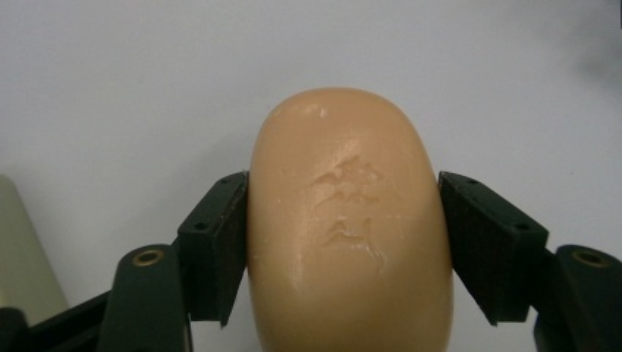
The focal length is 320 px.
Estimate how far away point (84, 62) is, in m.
0.195
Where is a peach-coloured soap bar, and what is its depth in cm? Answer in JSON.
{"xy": [351, 260], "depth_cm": 7.4}
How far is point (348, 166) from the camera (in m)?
0.083
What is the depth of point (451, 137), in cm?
17.8
